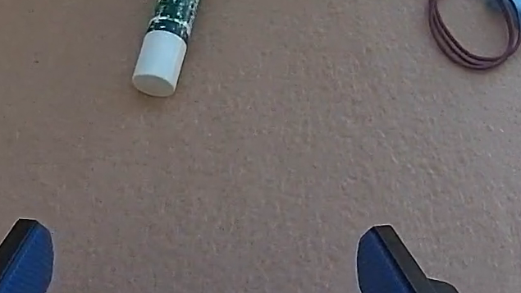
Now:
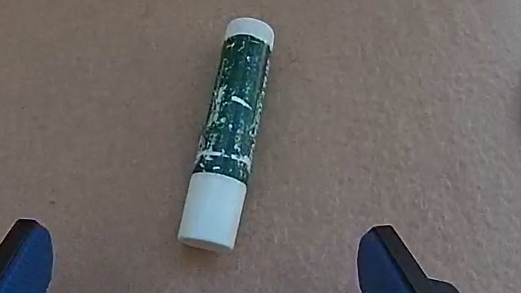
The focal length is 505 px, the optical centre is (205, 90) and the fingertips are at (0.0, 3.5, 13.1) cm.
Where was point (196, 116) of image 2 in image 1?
[150, 2]
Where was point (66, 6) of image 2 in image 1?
out of view
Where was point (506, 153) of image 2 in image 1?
[409, 46]
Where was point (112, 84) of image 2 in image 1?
out of view
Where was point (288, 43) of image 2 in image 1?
out of view
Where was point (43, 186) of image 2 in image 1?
[27, 51]
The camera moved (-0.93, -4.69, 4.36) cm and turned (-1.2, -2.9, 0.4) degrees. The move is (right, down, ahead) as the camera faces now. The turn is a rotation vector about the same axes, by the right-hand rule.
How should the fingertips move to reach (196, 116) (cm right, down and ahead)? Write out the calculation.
In image 1: (150, 2)
Lens distortion: small
Without the rotation = (150, 2) rotated by (1.2, 2.9, -0.4) degrees = (175, -8)
Parallax in y = -8 - 116 = -124 px
Pixels from centre = -8 - 90 = -98 px
Depth = (focal length * move down - pixels from centre * move ahead) / parallax = (505 * (-4.69) - (-98) * 4.36) / (-124) = (-2368.45 - (-427.28)) / (-124) = -1941.17 / (-124) = 15.7 cm
Right of the camera = (x - centre x) * depth / focal length = (196 - 205) * 15.7 / 505 = -0.3 cm
Down from the camera = (y - centre y) * depth / focal length = (116 - 90) * 15.7 / 505 = 0.8 cm
Offset = (right, down, depth) - fingertips = (-0.3, 0.8, 15.7) - (0.0, 3.5, 13.1) = (-0.3, -2.7, 2.6) cm
Between the fingers? no
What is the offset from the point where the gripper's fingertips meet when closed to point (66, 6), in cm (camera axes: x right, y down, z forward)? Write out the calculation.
In image 1: out of view, so can't triangulate
Estimated depth ~ 17.2 cm
Right of the camera ~ -4.9 cm
Down from the camera ~ -3.0 cm
Offset = (right, down, depth) - fingertips = (-4.9, -3.0, 17.2) - (0.0, 3.5, 13.1) = (-4.9, -6.5, 4.1) cm
Between the fingers? no
